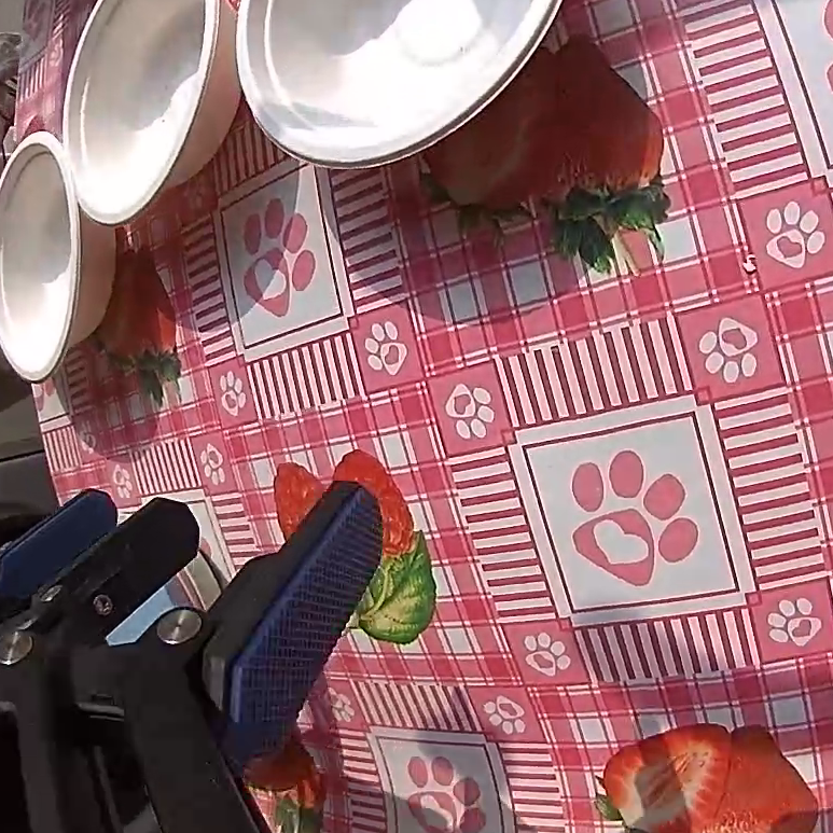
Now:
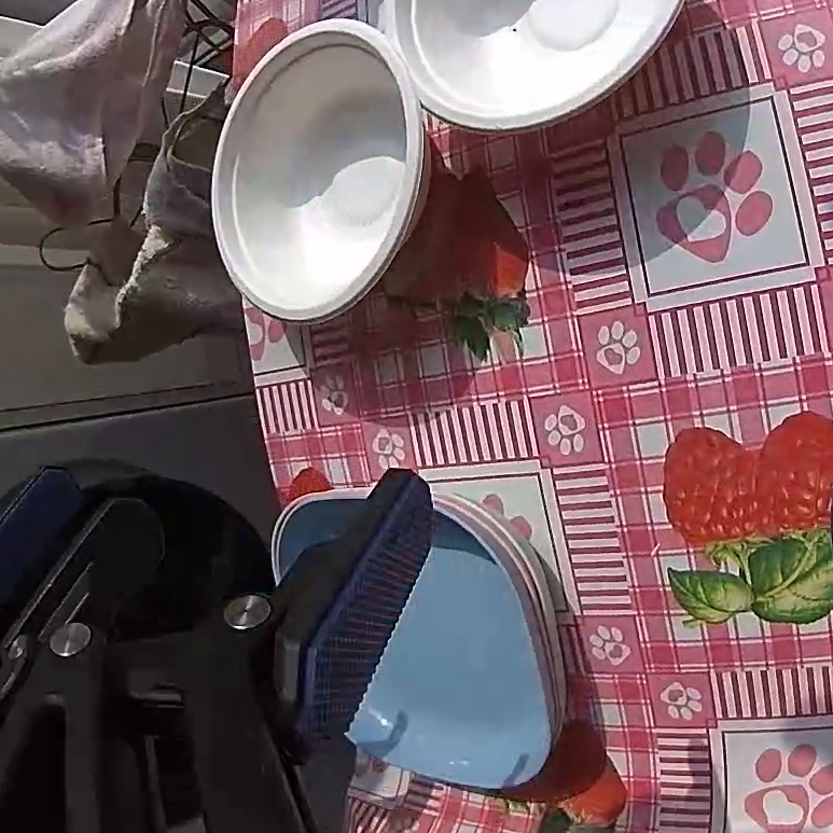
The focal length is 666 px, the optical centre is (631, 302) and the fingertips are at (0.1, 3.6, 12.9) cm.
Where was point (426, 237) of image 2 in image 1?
[120, 305]
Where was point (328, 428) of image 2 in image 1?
[87, 465]
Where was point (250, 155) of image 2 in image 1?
[11, 242]
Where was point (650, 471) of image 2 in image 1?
[266, 500]
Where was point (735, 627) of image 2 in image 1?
[353, 642]
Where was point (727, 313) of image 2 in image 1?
[293, 361]
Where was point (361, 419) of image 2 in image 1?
[104, 457]
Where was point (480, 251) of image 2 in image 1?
[149, 315]
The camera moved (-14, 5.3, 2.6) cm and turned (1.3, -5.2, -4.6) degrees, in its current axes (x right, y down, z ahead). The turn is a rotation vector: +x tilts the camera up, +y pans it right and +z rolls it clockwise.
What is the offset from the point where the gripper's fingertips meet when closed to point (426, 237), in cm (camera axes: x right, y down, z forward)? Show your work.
Same point in image 1: (120, 305)
Lens distortion: too large to triangulate
Depth ≈ 27.3 cm
Right of the camera ≈ -8.7 cm
Down from the camera ≈ -2.7 cm
From the fingertips = (right, down, depth) - fingertips = (-8.7, -2.7, 27.3) - (0.1, 3.6, 12.9) = (-8.8, -6.3, 14.4) cm
If I closed now, would that point be between the fingertips? no
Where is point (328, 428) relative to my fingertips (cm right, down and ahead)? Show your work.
Same point in image 1: (87, 465)
Lens distortion: too large to triangulate
Depth ≈ 29.4 cm
Right of the camera ≈ -14.7 cm
Down from the camera ≈ 6.1 cm
From the fingertips = (right, down, depth) - fingertips = (-14.7, 6.1, 29.4) - (0.1, 3.6, 12.9) = (-14.8, 2.5, 16.5) cm
If I closed now, would that point be between the fingertips? no
